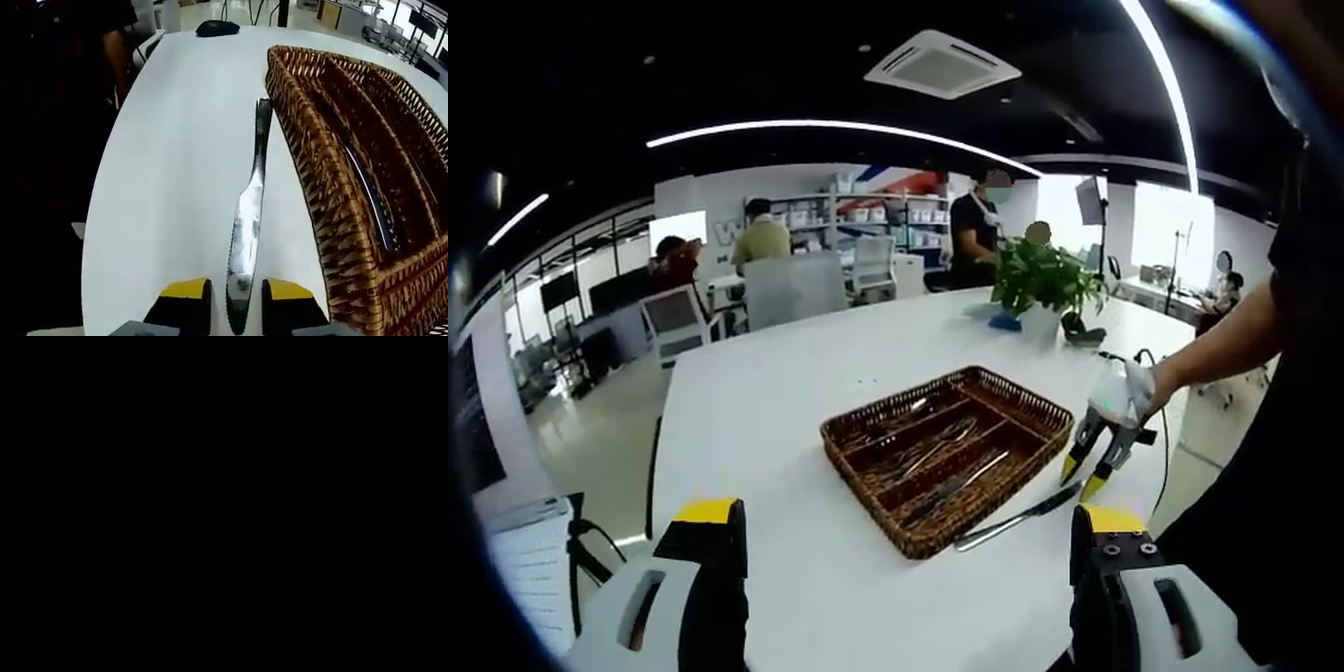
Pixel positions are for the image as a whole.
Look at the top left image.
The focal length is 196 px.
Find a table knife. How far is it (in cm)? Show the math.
Location: (246, 218)
Edge pixels: (235, 214), (260, 217)
Apparent size = √((260 − 235)² + (217 − 214)²) = 25 px
Actual size ≈ 1.9 cm
Depth = focal length × actual size / apparent size = 196 × 1.9 / 25 = 14.9 cm
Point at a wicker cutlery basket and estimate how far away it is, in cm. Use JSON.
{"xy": [321, 175], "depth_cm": 12.1}
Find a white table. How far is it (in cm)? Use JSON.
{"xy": [168, 162], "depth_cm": 17.1}
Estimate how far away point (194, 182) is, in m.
0.160
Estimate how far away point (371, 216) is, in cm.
13.5
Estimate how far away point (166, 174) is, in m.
0.165
